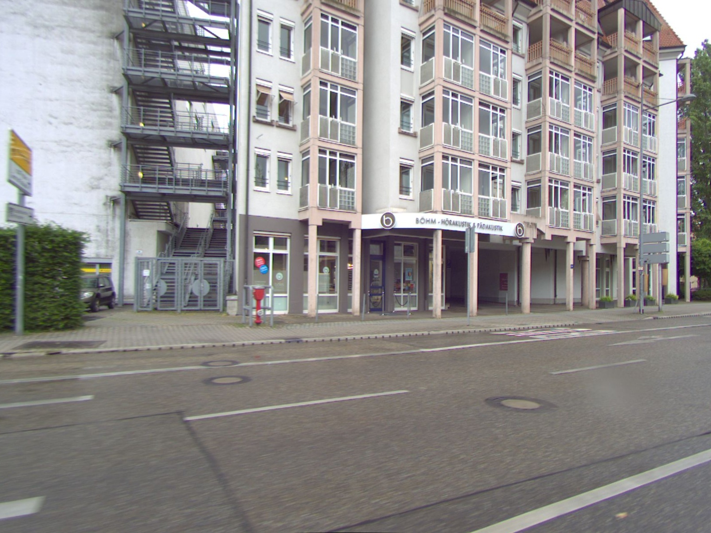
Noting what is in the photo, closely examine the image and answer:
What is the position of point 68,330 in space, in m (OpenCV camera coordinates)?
(-7.73, 1.66, 11.68)

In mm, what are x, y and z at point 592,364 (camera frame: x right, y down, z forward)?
(4374, 1749, 8123)

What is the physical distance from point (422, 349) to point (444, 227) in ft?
31.3

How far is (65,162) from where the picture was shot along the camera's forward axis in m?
23.2

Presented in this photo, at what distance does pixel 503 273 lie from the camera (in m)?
29.2

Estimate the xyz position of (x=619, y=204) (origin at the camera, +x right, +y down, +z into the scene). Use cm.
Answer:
(1610, -360, 2691)

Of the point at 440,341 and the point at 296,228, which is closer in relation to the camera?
the point at 440,341

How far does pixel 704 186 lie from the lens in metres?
45.1

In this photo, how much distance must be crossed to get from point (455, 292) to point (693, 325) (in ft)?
56.3

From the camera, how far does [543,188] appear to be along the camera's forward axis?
2278 cm

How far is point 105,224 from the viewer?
23.6 meters

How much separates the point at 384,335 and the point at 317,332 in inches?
80.9

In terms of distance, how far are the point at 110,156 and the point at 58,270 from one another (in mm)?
14208

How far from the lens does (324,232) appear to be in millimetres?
19649

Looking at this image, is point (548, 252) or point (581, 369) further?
point (548, 252)

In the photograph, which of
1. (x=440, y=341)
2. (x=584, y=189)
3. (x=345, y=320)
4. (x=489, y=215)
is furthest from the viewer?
(x=584, y=189)

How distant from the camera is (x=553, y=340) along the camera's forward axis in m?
11.8

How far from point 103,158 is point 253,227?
1182cm

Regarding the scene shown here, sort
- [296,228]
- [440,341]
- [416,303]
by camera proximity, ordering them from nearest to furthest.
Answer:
[440,341], [296,228], [416,303]

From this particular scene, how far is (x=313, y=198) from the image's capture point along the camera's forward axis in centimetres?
1800

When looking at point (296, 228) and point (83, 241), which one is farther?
point (296, 228)

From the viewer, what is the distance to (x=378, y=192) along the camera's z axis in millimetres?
19275

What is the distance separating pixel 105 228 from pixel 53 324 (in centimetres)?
1330
